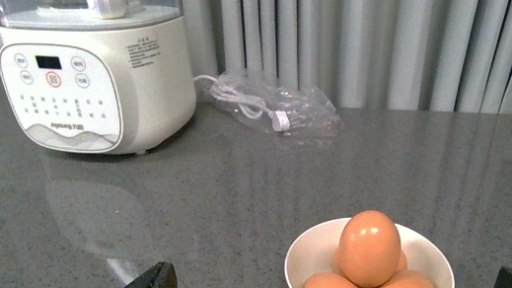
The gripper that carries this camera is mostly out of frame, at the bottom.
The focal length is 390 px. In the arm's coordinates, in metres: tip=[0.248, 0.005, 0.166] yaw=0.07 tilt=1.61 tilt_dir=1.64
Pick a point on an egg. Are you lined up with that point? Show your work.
Egg: pixel (369, 248)
Where the gripper would land if lowered vertically: below the picture
Gap right in the picture ~ 0.037 m
Gap up in the picture ~ 0.134 m
Picture right, in the arm's axes = (cos(yaw), sin(yaw)) = (cos(0.07), sin(0.07)) = (0.998, 0.070)
Picture up, in the arm's axes = (-sin(yaw), cos(yaw)) = (-0.070, 0.998)
Move = gap right * picture right + gap up * picture up = 0.037 * (0.998, 0.070) + 0.134 * (-0.070, 0.998) = (0.028, 0.136) m
New position = tip + move = (0.248, 0.005) + (0.028, 0.136) = (0.276, 0.141) m
Length of the move = sqrt(0.028**2 + 0.136**2) = 0.139 m
Lined up (within 0.02 m)? 0.139 >= 0.02, so no
